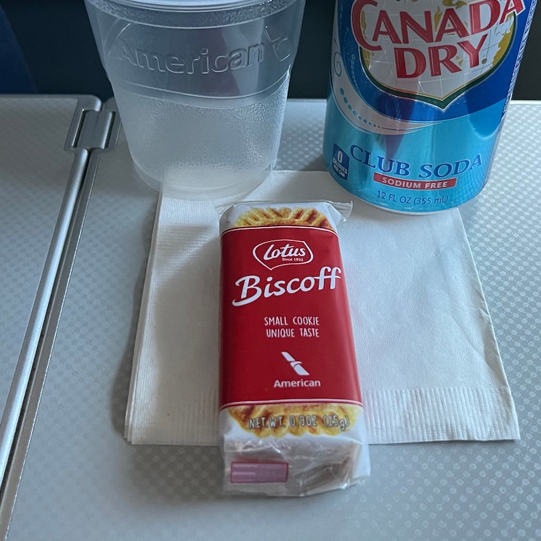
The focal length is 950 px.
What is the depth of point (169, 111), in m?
0.351
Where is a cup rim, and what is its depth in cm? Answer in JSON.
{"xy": [191, 2], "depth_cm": 29.1}
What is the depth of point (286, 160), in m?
0.376
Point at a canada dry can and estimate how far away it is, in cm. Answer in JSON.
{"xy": [432, 14], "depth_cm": 29.0}
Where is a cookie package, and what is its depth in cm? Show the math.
Pixel: (287, 354)
Opposite edges: (277, 203), (295, 495)
Apparent size = √((295 - 277)² + (495 - 203)²) = 293 px
True size ≈ 8.6 cm
Distance = focal length × true size / apparent size = 950 × 8.6 / 293 = 27.9 cm
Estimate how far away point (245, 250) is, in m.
0.311
